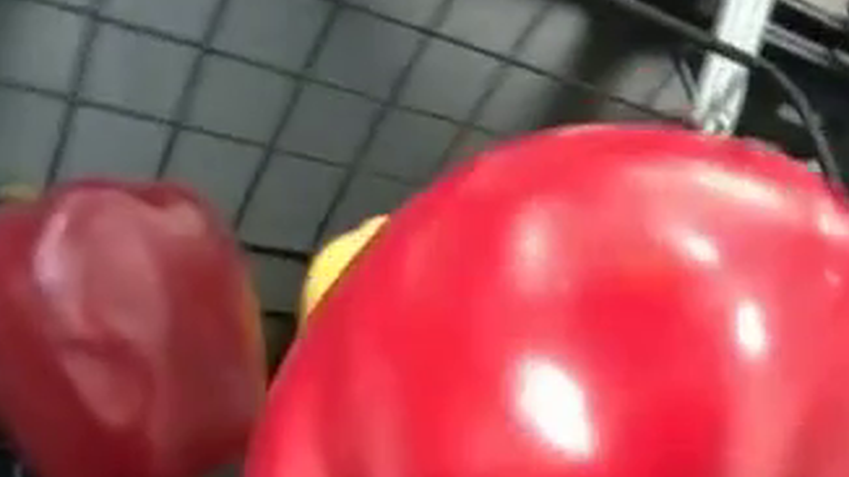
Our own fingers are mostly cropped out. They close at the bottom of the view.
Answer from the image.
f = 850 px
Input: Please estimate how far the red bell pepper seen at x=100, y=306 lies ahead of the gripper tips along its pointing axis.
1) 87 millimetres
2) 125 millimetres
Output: 1
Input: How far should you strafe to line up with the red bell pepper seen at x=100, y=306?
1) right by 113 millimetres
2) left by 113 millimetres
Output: 2
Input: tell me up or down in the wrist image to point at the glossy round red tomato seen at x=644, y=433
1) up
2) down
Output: 1
